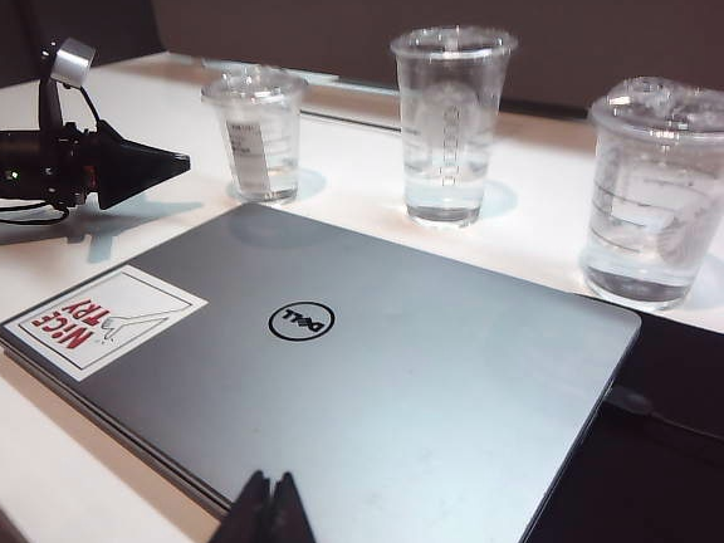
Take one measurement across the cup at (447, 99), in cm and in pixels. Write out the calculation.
True size ≈ 15.2 cm
Edges: (432, 220), (456, 27)
Size in pixels = √((456 − 432)² + (220 − 27)²) = 194 px
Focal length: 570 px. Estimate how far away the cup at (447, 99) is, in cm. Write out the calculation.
Distance = focal length × true size / size in pixels = 570 × 15.2 / 194 = 44.7 cm
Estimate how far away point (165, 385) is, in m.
0.302
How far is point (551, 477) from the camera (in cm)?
23.9
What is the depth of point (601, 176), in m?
0.354
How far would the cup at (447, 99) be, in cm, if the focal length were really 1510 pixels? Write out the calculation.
Distance = focal length × true size / size in pixels = 1510 × 15.2 / 194 = 118.3 cm
